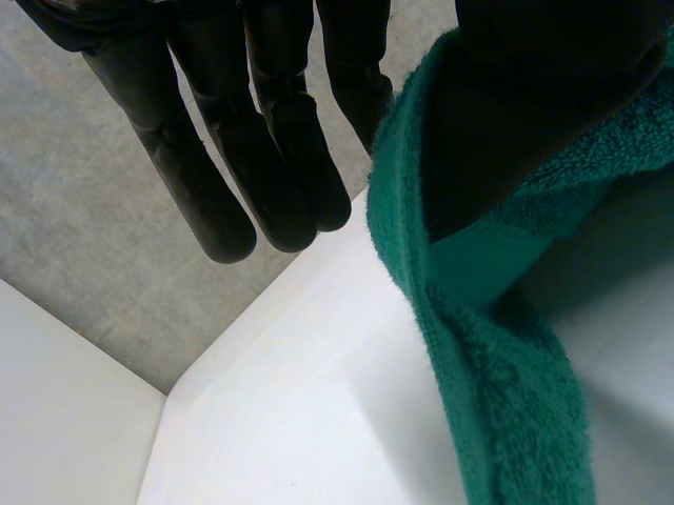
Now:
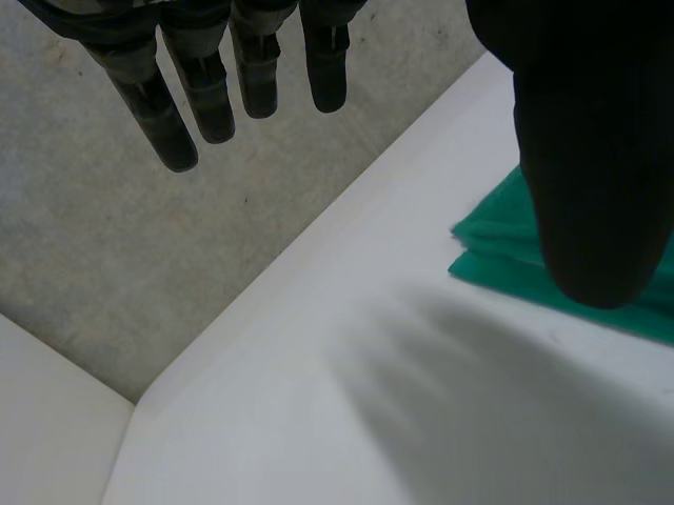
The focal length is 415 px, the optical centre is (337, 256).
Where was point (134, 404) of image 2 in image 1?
[166, 395]
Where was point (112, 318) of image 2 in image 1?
[144, 313]
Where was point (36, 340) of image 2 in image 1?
[75, 333]
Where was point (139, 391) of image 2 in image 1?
[170, 383]
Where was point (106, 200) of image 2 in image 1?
[139, 201]
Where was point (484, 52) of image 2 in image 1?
hidden
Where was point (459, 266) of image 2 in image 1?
moved
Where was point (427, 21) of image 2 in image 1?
[445, 20]
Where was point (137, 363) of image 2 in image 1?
[168, 356]
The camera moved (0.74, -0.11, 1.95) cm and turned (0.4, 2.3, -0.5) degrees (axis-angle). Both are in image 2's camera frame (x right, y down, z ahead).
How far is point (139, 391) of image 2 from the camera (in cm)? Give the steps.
In image 1: (170, 383)
Lens distortion: small
Corrected for the turn = (170, 383) rotated by (-0.4, -2.3, 0.5) degrees = (149, 387)
Parallax in x = 149 - 139 = 10 px
Pixels from centre = 149 - 337 = -188 px
Depth = (focal length * move right - pixels from centre * move ahead) / parallax = (415 * 0.74 - (-188) * 1.95) / 10 = (307.1 - (-366.6)) / 10 = 673.7 / 10 = 67.4 cm
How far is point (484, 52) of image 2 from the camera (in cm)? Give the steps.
In image 1: hidden, so can't triangulate
Depth by eye ~ 70.4 cm
